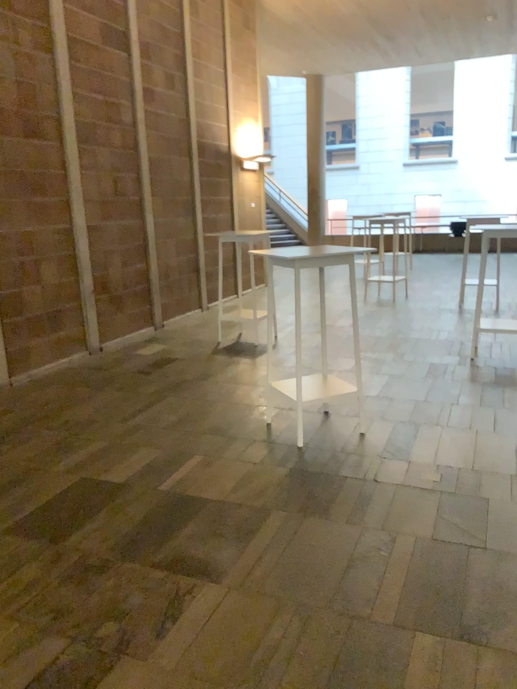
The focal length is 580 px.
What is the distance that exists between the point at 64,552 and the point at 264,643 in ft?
3.47

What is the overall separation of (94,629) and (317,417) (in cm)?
218

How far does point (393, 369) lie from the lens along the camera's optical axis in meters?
4.89

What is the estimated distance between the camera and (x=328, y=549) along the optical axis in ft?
8.20

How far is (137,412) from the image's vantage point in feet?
13.8

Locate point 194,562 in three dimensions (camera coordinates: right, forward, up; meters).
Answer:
(-0.28, 2.44, -0.93)

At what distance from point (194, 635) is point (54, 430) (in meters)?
2.25

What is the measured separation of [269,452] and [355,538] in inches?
39.5

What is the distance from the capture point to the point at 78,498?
3.02 meters

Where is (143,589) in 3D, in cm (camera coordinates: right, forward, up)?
(-46, 228, -98)

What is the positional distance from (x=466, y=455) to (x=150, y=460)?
185cm

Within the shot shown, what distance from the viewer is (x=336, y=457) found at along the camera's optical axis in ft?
11.1

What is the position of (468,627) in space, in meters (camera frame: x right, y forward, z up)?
(0.73, 2.01, -1.00)

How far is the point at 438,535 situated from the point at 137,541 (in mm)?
1352

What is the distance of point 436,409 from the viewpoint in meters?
4.07

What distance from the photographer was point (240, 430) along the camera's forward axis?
12.5 feet

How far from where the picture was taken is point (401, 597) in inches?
85.6

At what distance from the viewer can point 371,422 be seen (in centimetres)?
387
